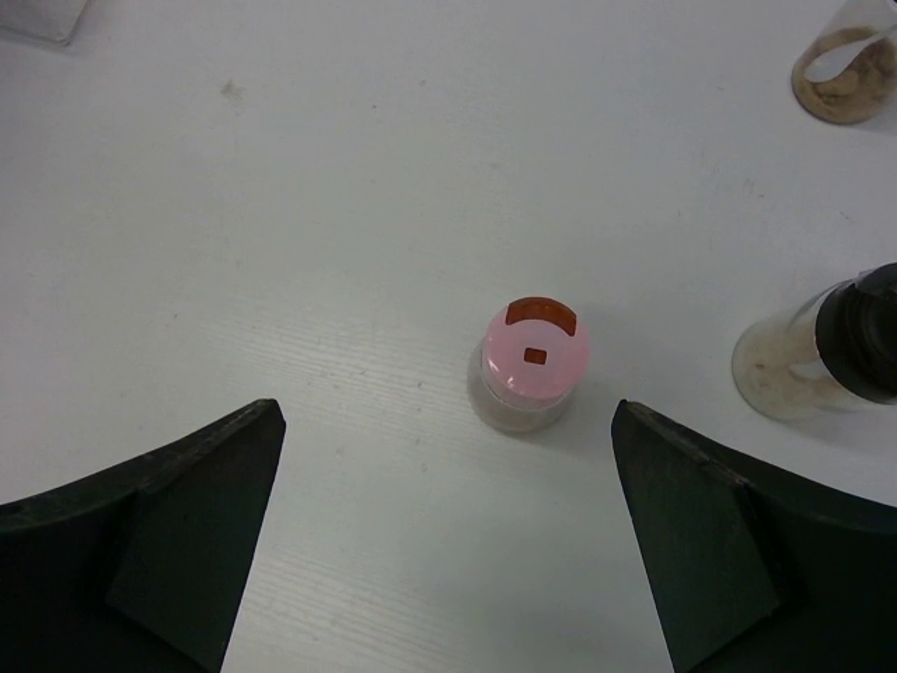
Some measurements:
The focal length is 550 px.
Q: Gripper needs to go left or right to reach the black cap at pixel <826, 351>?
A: Right, that's it.
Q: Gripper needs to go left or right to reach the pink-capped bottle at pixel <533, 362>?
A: Right, that's it.
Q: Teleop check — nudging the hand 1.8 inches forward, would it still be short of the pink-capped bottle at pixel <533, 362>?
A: yep
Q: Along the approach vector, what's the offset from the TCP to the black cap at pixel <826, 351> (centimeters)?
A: Approximately 7.8 centimeters.
